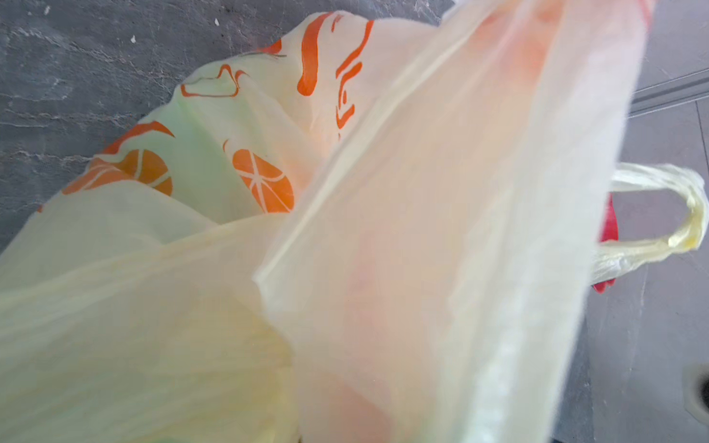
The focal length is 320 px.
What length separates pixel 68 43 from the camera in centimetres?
16.8

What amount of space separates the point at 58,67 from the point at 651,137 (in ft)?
2.889

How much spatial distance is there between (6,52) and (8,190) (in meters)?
0.066

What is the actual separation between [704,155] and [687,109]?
0.294 ft

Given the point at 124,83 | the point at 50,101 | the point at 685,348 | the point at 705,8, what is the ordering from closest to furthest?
1. the point at 50,101
2. the point at 124,83
3. the point at 705,8
4. the point at 685,348

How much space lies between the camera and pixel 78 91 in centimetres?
17.0

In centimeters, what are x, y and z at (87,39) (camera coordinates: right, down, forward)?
(-15.3, -9.8, 17.3)

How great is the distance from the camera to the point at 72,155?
167 millimetres

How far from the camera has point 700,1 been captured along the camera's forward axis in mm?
447

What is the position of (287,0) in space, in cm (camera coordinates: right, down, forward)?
(-5.7, -17.6, 26.2)

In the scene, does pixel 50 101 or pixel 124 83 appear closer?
pixel 50 101

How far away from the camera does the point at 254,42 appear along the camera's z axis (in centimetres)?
24.0

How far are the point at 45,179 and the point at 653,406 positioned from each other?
845mm

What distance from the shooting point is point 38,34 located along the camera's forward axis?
16.0cm

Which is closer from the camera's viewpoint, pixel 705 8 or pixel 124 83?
pixel 124 83

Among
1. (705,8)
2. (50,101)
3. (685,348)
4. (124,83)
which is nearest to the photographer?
(50,101)

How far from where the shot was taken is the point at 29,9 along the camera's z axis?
159 millimetres

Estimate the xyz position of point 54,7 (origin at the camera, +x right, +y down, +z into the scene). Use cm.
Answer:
(-16.6, -11.0, 16.5)

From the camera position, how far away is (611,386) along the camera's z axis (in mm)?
624

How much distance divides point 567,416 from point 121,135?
661 millimetres

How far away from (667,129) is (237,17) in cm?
78.4

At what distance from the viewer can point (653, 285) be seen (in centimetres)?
60.6
